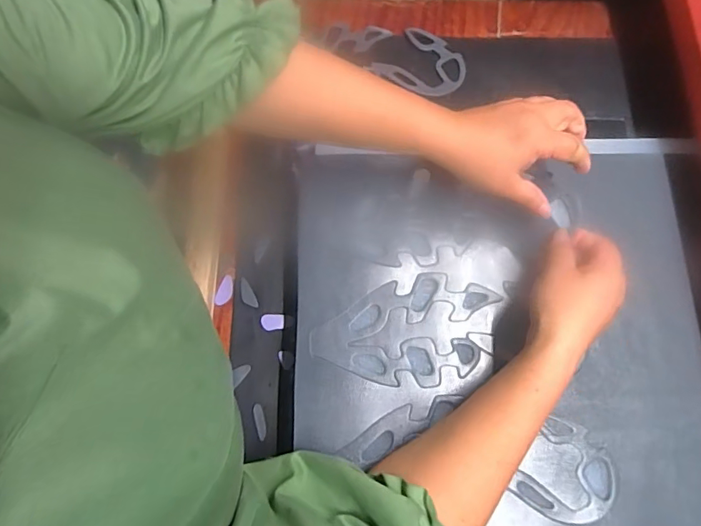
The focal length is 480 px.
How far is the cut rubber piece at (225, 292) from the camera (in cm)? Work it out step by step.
Edge pixels: (230, 275), (218, 306)
Actual size: about 3.4 cm
Size in pixels = sqrt((230 - 218)^2 + (306 - 275)^2) = 33 px
Distance from the camera = focal length * actual size / size in pixels = 480 * 3.4 / 33 = 49.5 cm
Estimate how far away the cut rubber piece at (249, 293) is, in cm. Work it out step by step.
Edge pixels: (241, 277), (257, 308)
Actual size: about 3.5 cm
Size in pixels = sqrt((257 - 241)^2 + (308 - 277)^2) = 35 px
Distance from the camera = focal length * actual size / size in pixels = 480 * 3.5 / 35 = 48.0 cm
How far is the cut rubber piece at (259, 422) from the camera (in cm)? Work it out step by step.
Edge pixels: (256, 403), (263, 441)
Actual size: about 3.6 cm
Size in pixels = sqrt((263 - 256)^2 + (441 - 403)^2) = 39 px
Distance from the camera = focal length * actual size / size in pixels = 480 * 3.6 / 39 = 44.3 cm
